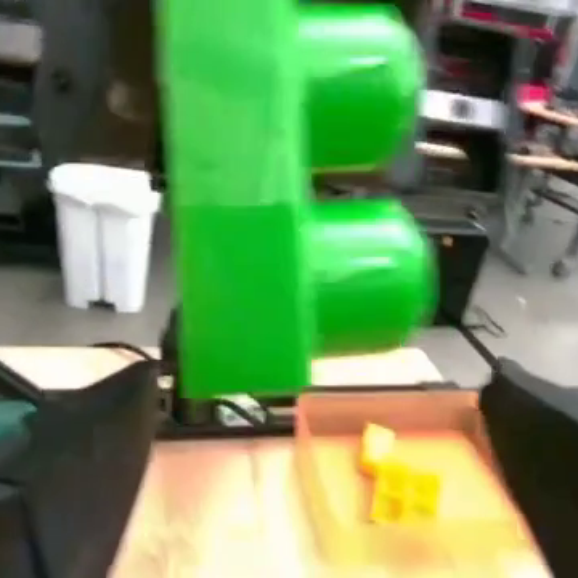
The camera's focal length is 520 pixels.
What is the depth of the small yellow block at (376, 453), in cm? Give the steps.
True span ≈ 6.1 cm
Edges: (373, 475), (380, 425)
Span in pixels = √((380 − 373)² + (475 − 425)²) = 50 px
Distance from the camera = focal length × true span / span in pixels = 520 × 6.1 / 50 = 63.4 cm
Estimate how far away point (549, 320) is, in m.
2.915
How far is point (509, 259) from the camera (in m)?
3.606
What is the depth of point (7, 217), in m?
2.535
